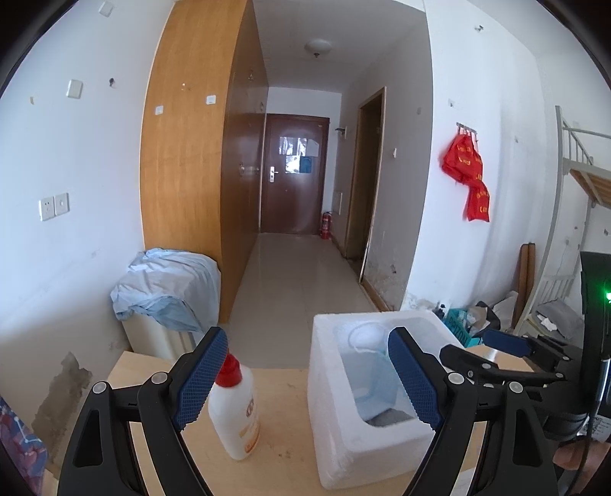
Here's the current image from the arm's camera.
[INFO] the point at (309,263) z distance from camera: 2.8 m
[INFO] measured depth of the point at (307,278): 2.5 m
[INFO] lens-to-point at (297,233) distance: 4.0 m
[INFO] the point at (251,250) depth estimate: 3.0 m
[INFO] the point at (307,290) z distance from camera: 2.2 m
